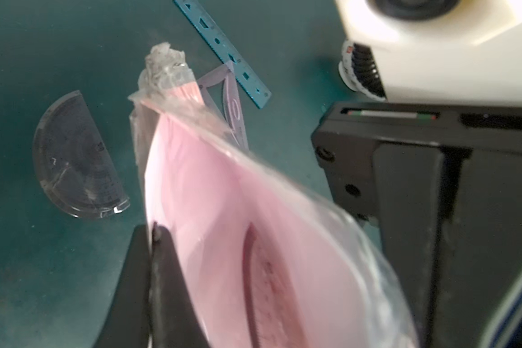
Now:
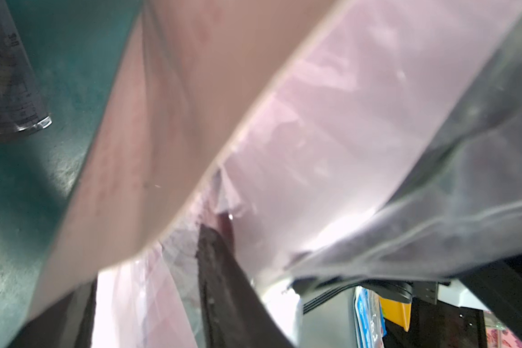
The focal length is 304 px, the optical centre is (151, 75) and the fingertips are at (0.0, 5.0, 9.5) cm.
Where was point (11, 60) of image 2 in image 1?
[100, 160]
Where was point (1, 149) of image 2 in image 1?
[97, 224]
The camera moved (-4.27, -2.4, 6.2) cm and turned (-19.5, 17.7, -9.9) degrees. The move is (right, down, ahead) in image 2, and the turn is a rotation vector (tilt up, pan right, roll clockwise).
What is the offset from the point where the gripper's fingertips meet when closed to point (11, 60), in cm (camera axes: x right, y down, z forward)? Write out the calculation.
Match in image 1: (100, 160)
Lens distortion: small, but non-square pixels can throw off triangulation
Depth ≈ 16.3 cm
Right of the camera = (x − centre x) × depth ÷ focal length = (11 − 151) × 16.3 ÷ 304 = -7.5 cm
Down from the camera = (y − centre y) × depth ÷ focal length = (60 − 75) × 16.3 ÷ 304 = -0.8 cm
From the fingertips = (right, down, depth) − fingertips = (-7.5, -0.8, 16.3) − (0.0, 5.0, 9.5) = (-7.5, -5.8, 6.8) cm
If I closed now, would that point be between the fingertips? no
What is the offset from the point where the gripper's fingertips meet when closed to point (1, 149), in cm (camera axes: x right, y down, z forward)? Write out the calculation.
Match in image 1: (97, 224)
Lens distortion: small, but non-square pixels can throw off triangulation
Depth ≈ 15.7 cm
Right of the camera ≈ -7.8 cm
Down from the camera ≈ 3.6 cm
From the fingertips = (right, down, depth) − fingertips = (-7.8, 3.6, 15.7) − (0.0, 5.0, 9.5) = (-7.8, -1.4, 6.2) cm
If I closed now, would that point be between the fingertips? no
